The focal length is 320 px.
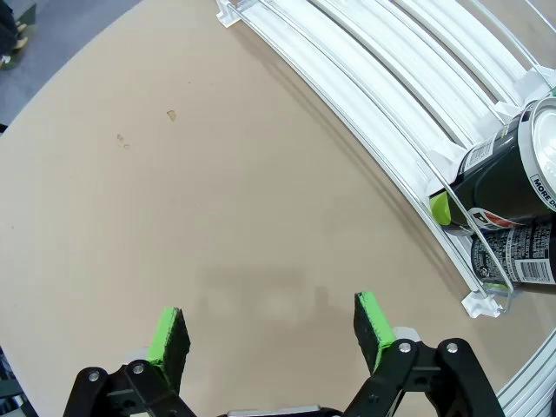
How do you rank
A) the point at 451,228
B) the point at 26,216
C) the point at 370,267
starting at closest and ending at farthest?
the point at 451,228 < the point at 370,267 < the point at 26,216

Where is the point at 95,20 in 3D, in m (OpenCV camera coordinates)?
(-0.865, -0.912, 1.128)

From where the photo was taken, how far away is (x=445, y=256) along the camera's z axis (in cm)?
23.6

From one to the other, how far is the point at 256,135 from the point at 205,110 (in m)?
0.057

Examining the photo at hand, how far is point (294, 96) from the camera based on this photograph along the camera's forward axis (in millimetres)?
267

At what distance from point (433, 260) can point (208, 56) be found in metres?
0.281

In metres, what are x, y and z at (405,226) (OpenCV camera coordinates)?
(0.106, 0.013, 0.243)

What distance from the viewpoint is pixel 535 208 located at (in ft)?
0.364

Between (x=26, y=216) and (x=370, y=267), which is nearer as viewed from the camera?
(x=370, y=267)

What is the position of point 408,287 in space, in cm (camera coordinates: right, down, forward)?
(10.8, 6.3, 23.6)

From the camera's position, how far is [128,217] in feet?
0.881

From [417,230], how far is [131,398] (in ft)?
0.763

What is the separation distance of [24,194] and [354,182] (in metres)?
0.367

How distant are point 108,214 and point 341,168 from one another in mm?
219

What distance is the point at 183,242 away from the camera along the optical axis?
0.260 m

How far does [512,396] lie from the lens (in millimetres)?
198

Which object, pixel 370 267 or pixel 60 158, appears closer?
pixel 370 267

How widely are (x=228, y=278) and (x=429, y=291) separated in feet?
0.550

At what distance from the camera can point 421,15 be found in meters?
0.261

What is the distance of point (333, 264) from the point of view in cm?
24.4

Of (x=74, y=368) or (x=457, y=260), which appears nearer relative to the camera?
(x=457, y=260)

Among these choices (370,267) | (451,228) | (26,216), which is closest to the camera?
(451,228)

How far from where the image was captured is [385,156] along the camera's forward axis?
244 mm
